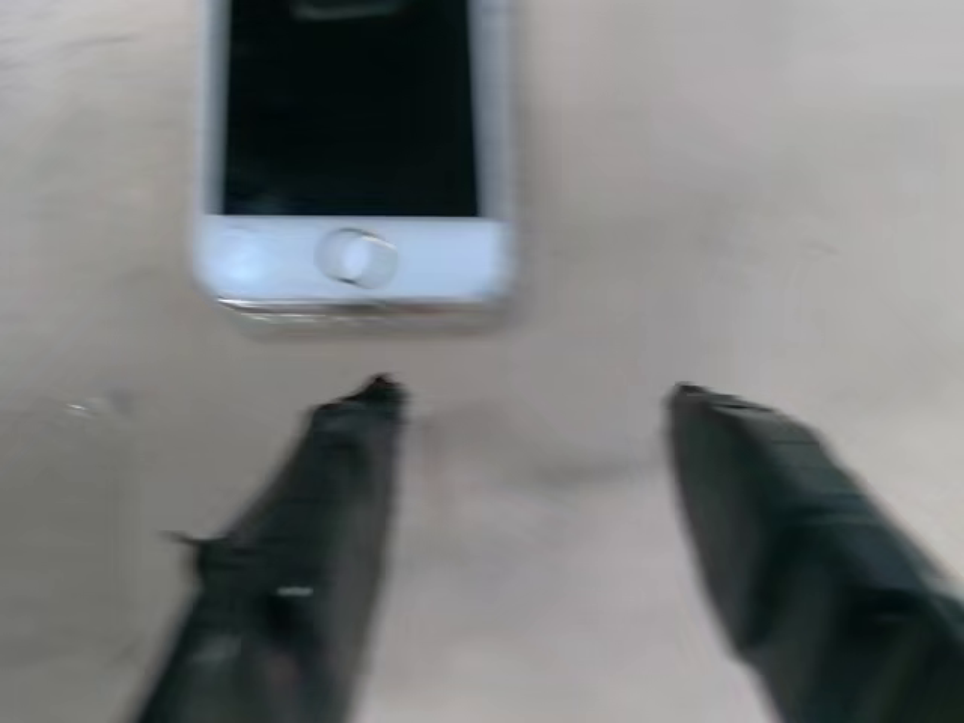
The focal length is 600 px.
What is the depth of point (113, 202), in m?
0.113
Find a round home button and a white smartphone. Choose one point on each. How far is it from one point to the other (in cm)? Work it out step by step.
Round home button: at (356, 256), depth ≈ 10.9 cm
White smartphone: at (356, 199), depth ≈ 11.0 cm
Difference across the image ≈ 1.1 cm
Depth difference = 11.0 - 10.9 = 0.1 cm
Distance = √(difference across the image² + depth difference²) = √(1.1² + 0.1²) = 1.1 cm
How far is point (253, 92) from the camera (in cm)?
11.2
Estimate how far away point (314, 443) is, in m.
0.074
